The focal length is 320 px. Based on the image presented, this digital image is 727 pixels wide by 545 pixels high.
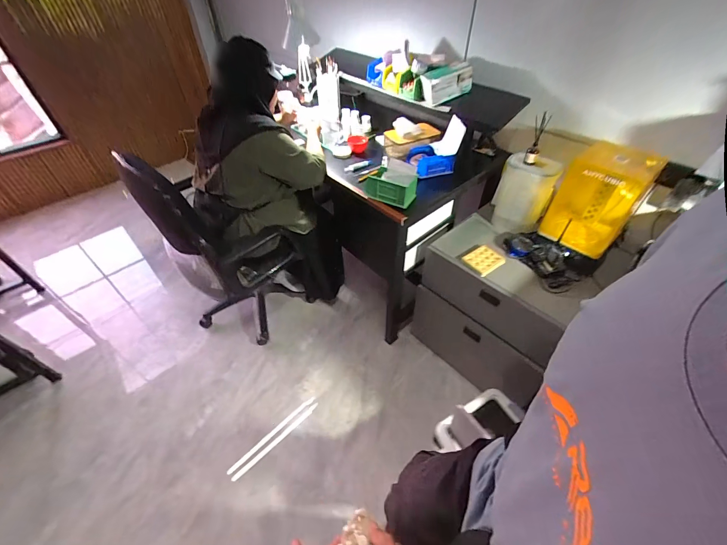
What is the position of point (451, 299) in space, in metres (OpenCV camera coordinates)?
(0.363, 0.112, 1.306)

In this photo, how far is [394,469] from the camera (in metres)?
1.245

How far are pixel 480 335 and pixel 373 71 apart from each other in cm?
116.0

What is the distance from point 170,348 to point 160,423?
0.345 metres

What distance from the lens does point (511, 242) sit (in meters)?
1.189

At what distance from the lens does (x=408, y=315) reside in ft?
5.345

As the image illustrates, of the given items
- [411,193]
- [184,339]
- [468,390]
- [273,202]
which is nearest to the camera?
[411,193]

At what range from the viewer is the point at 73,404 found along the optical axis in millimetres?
1369

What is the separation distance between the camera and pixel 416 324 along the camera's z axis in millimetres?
1604

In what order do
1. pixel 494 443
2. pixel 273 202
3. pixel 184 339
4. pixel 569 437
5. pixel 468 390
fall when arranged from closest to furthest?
pixel 569 437
pixel 494 443
pixel 273 202
pixel 468 390
pixel 184 339

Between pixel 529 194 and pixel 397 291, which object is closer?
pixel 529 194

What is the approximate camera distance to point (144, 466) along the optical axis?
1216 mm

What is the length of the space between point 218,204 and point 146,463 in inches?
40.66

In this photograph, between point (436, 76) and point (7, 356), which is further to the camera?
point (7, 356)

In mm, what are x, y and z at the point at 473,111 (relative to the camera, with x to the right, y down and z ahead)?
(391, -577, 1133)

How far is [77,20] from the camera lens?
1.873 meters

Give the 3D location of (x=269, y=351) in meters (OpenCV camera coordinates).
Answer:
(-0.461, 0.388, 1.559)

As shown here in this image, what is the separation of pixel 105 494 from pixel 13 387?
0.686 m

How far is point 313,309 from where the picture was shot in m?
1.758

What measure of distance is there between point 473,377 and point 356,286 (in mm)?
827

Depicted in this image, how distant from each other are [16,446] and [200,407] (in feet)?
2.347

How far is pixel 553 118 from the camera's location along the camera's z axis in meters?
1.094
